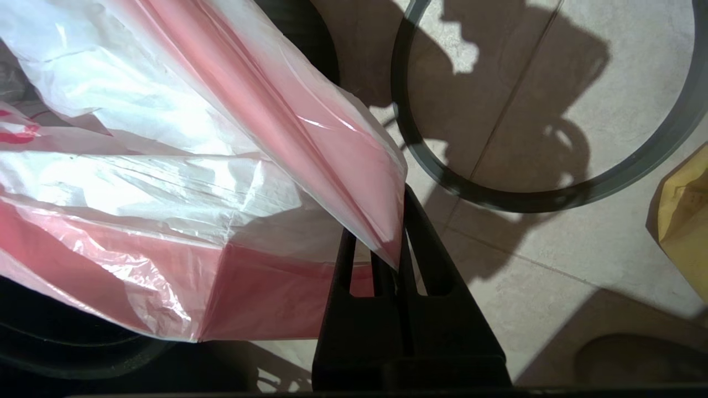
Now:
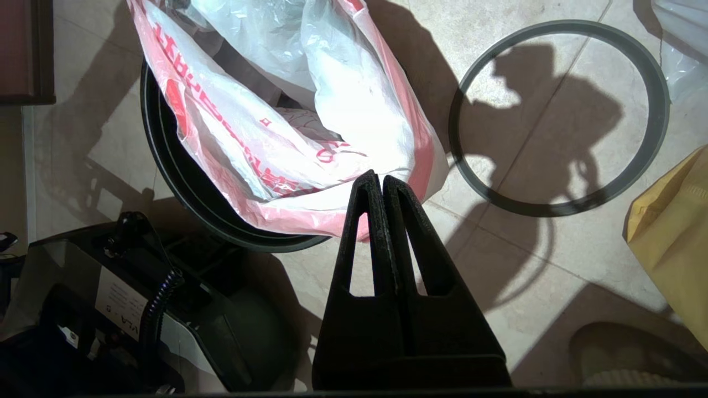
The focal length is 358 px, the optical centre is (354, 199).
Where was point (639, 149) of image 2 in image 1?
[676, 103]
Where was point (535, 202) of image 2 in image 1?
[523, 190]
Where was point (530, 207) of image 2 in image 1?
[517, 198]
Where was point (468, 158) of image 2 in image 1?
[425, 136]
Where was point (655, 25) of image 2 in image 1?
out of view
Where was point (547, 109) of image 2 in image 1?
[536, 52]
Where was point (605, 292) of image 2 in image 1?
[621, 299]
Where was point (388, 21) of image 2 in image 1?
out of view
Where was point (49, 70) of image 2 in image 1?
out of view
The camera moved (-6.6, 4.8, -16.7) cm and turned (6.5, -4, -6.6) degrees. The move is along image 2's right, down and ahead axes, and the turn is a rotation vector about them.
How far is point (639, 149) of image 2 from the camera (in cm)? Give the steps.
In image 1: (676, 103)
Lens distortion: small
Corrected for the turn = (676, 103) rotated by (-6.5, 4, 6.6) degrees = (725, 181)
Parallax in x = 725 - 639 = 86 px
Pixels from centre = 725 - 354 = 371 px
Depth = (focal length * move right - pixels from centre * move ahead) / parallax = (358 * (-6.6) - 371 * (-16.7)) / 86 = (-2362.8 - (-6195.7)) / 86 = 3832.9 / 86 = 44.6 cm
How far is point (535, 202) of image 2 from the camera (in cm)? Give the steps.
In image 1: (523, 190)
Lens distortion: small
Corrected for the turn = (523, 190) rotated by (-6.5, 4, 6.6) degrees = (553, 253)
Parallax in y = 253 - 202 = 51 px
Pixels from centre = 253 - 199 = 54 px
Depth = (focal length * move down - pixels from centre * move ahead) / parallax = (358 * 4.8 - 54 * (-16.7)) / 51 = (1718.4 - (-901.8)) / 51 = 2620.2 / 51 = 51.4 cm
